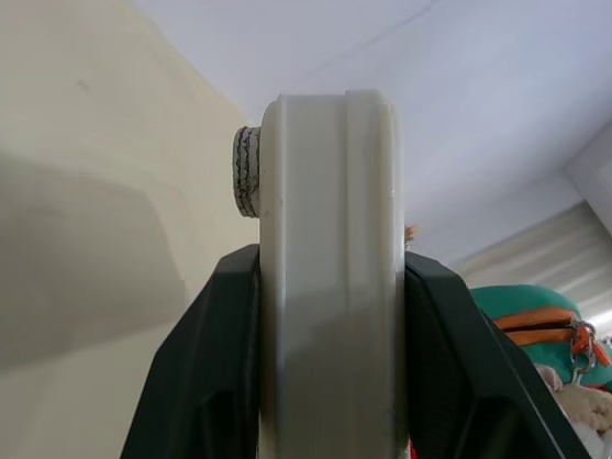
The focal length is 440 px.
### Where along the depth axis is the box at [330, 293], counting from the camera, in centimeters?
7.4 cm

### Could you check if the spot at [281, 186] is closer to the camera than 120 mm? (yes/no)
Yes

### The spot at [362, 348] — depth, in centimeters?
7.3 cm

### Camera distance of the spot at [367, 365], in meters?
0.073 m

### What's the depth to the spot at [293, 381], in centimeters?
7.3 cm

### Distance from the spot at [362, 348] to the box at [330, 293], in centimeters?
1.1 cm

